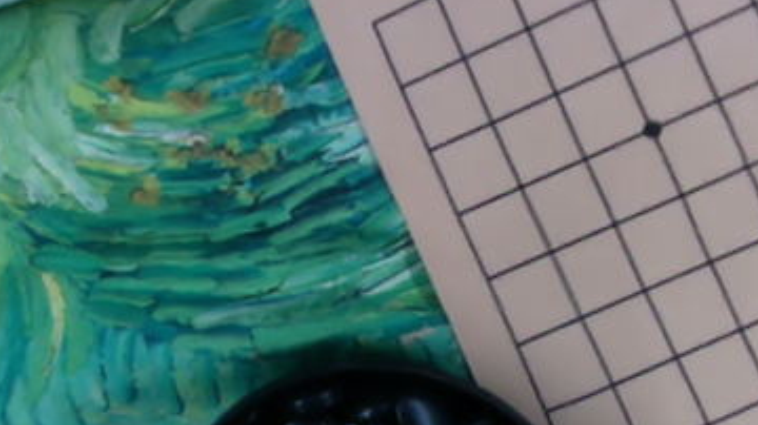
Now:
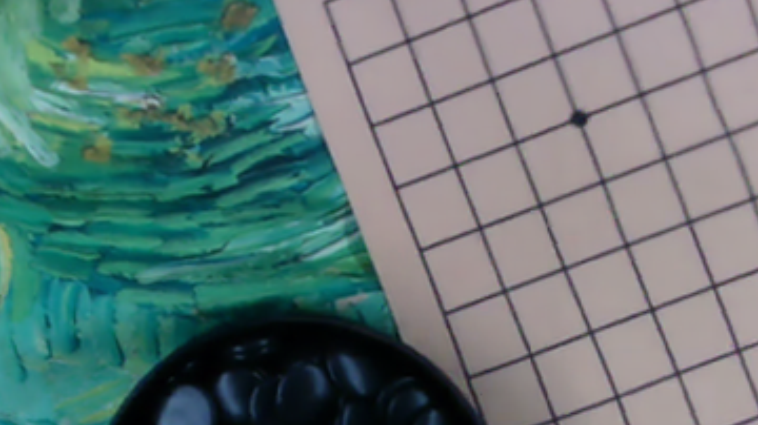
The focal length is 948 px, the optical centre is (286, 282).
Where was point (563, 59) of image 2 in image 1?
[631, 67]
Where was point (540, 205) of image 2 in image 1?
[614, 223]
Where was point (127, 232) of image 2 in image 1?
[180, 275]
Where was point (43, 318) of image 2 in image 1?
[98, 369]
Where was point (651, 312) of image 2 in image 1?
[740, 332]
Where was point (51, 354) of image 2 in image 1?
[109, 405]
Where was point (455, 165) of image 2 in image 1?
[521, 186]
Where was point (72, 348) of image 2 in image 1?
[130, 398]
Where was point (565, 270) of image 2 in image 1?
[645, 291]
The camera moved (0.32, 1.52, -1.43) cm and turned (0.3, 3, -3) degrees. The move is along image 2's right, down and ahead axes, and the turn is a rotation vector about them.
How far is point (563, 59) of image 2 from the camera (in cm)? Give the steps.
Match in image 1: (631, 67)
Lens distortion: small
Without the rotation = (631, 67) rotated by (-0.3, -3, 3) degrees = (586, 93)
Disparity in y = 93 − 59 = 34 px
Pixels from centre = 93 − 282 = -189 px
Depth = (focal length × move down − pixels from centre × move ahead) / disparity = (948 × 1.52 − (-189) × (-1.43)) / 34 = (1440.96 − 270.27) / 34 = 1170.69 / 34 = 34.4 cm
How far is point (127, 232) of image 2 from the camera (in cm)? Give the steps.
Match in image 1: (180, 275)
Lens distortion: small
Without the rotation = (180, 275) rotated by (-0.3, -3, 3) degrees = (130, 273)
Disparity in y = 273 − 232 = 41 px
Pixels from centre = 273 − 282 = -9 px
Depth = (focal length × move down − pixels from centre × move ahead) / disparity = (948 × 1.52 − (-9) × (-1.43)) / 41 = (1440.96 − 12.87) / 41 = 1428.09 / 41 = 34.8 cm
